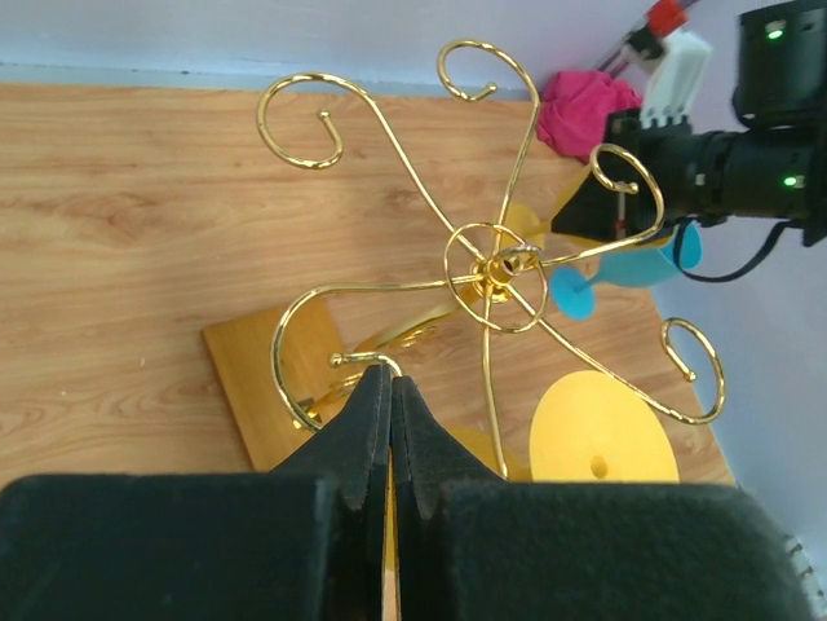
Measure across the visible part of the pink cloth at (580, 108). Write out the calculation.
True size ≈ 14.3 cm
Edge pixels: (547, 143), (611, 76)
Size in pixels = √((611 - 547)² + (143 - 76)²) = 93 px
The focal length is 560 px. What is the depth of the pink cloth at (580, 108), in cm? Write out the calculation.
Depth = focal length × true size / size in pixels = 560 × 14.3 / 93 = 86.1 cm
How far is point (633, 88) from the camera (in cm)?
84.9
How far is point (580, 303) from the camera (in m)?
0.730
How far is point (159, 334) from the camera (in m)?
0.496
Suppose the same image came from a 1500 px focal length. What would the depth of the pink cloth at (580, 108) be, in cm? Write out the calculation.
Depth = focal length × true size / size in pixels = 1500 × 14.3 / 93 = 230.6 cm
